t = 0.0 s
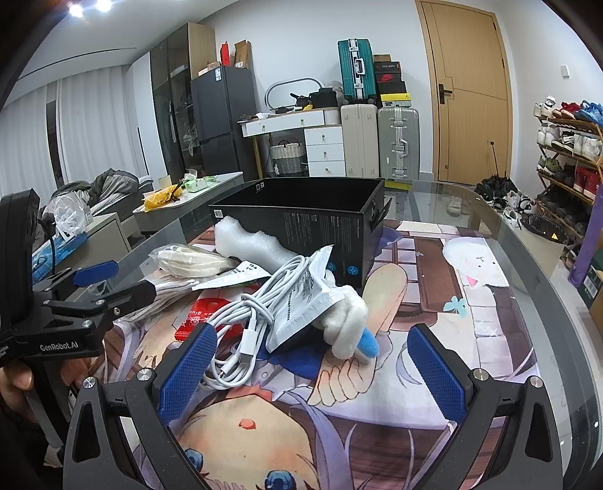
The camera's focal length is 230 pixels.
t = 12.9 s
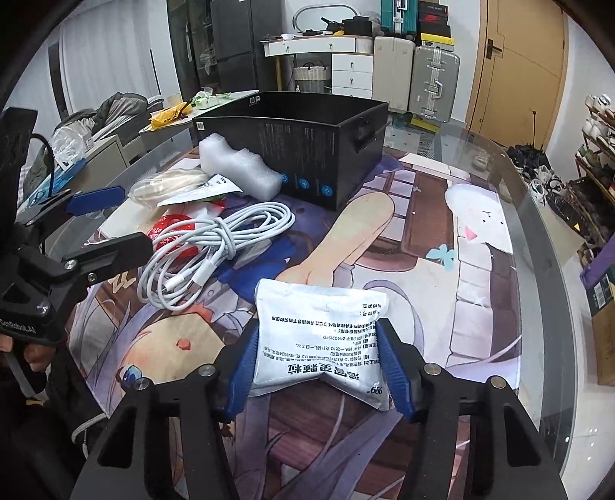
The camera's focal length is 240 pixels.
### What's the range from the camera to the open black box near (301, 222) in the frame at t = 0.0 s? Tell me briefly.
About 20.5cm.

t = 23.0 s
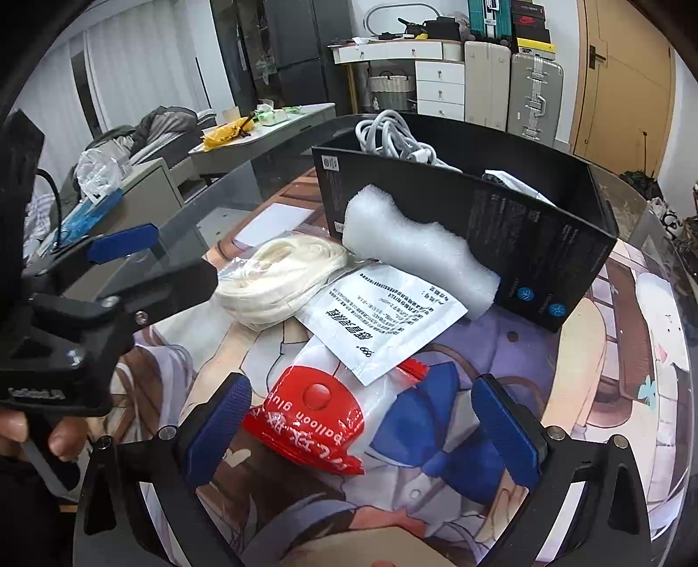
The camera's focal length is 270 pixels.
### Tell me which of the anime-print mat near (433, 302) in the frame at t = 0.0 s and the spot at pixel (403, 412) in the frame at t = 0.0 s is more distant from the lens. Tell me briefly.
The anime-print mat near (433, 302) in the frame at t = 0.0 s lies farther out.

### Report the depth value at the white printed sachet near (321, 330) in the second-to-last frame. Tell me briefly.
The camera is 11.9cm from the white printed sachet near (321, 330) in the second-to-last frame.

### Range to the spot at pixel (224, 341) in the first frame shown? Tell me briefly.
Its depth is about 16.3cm.

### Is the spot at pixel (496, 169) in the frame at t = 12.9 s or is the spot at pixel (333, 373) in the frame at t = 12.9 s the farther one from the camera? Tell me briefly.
That would be the spot at pixel (496, 169) in the frame at t = 12.9 s.

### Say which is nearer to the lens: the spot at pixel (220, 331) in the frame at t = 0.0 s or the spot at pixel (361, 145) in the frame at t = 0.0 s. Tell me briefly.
The closer one is the spot at pixel (220, 331) in the frame at t = 0.0 s.

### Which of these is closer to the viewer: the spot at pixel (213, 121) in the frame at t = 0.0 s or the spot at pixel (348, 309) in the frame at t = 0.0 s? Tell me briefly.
The spot at pixel (348, 309) in the frame at t = 0.0 s is nearer.

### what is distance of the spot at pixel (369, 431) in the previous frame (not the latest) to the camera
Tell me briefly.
Close to 9.4cm.

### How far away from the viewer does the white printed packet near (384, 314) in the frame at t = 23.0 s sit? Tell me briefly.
Its depth is about 12.8cm.

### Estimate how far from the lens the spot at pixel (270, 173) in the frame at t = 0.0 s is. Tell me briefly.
It's 238.4cm away.

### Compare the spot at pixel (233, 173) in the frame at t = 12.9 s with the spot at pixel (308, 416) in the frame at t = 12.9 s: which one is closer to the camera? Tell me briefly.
The nearer one is the spot at pixel (308, 416) in the frame at t = 12.9 s.

